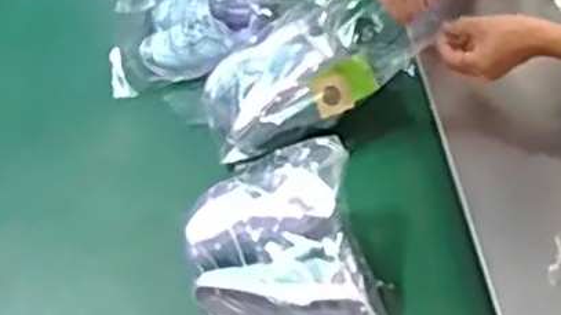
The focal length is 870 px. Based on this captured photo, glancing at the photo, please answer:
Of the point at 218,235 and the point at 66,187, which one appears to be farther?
the point at 66,187

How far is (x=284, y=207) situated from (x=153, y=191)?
0.690ft

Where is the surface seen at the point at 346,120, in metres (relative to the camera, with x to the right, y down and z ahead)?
(0.082, -0.046, 1.079)

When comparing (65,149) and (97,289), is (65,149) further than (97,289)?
Yes

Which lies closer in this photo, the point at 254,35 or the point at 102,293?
the point at 102,293

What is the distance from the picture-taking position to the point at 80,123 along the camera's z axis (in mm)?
1155

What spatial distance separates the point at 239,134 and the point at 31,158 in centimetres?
28.5

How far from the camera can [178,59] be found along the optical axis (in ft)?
3.784

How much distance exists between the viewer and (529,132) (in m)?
1.065

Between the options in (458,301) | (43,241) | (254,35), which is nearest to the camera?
(458,301)

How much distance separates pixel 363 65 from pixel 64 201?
1.313 ft

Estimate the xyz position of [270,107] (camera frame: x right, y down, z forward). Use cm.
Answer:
(-1.1, -5.9, 102.6)

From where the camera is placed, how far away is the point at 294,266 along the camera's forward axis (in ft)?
2.903

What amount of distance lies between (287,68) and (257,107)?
0.199 ft

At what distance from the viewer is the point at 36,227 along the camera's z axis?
41.50 inches

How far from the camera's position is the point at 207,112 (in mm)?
1078

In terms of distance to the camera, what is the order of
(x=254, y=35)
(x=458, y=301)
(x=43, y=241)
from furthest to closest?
(x=254, y=35), (x=43, y=241), (x=458, y=301)

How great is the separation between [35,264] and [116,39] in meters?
0.361

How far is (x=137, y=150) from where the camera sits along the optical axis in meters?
1.107

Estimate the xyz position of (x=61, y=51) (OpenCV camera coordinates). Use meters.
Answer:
(-0.314, -0.152, 1.246)

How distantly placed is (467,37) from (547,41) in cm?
10.4

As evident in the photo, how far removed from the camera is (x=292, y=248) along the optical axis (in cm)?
89.1

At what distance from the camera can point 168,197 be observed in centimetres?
103.4
